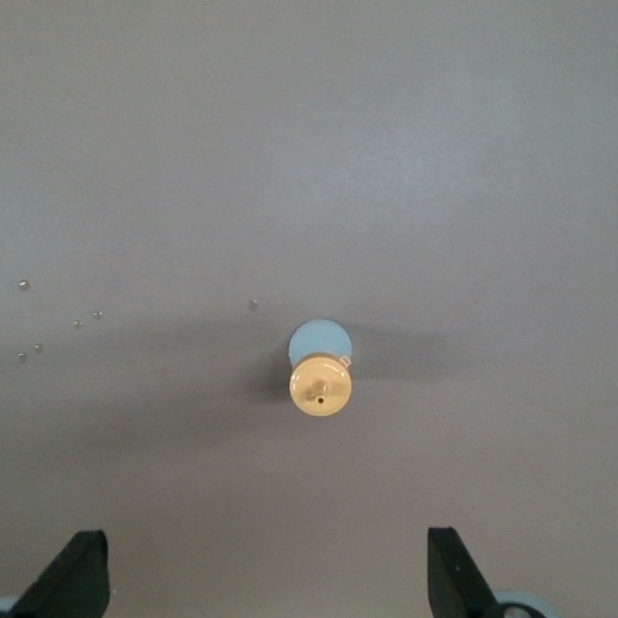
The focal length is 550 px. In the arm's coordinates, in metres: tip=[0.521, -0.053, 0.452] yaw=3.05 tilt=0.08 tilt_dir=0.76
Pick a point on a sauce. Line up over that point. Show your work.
Sauce: at (319, 367)
Where the gripper would land: (313, 319)
Offset right in the picture ≈ 0.010 m
Offset up in the picture ≈ -0.016 m
Picture right, in the arm's axes = (cos(yaw), sin(yaw)) = (cos(3.05), sin(3.05)) = (-0.996, 0.091)
Picture up, in the arm's axes = (-sin(yaw), cos(yaw)) = (-0.091, -0.996)
Move = offset right * picture right + offset up * picture up = 0.010 * (-0.996, 0.091) + (-0.016) * (-0.091, -0.996) = (-0.009, 0.017) m
Target = tip + move = (0.521, -0.053) + (-0.009, 0.017) = (0.512, -0.036) m
Distance to move = sqrt((-0.009)^2 + 0.017^2) = 0.019 m
Lined up to begin with (within 0.02 m)? 0.019 < 0.02, so yes
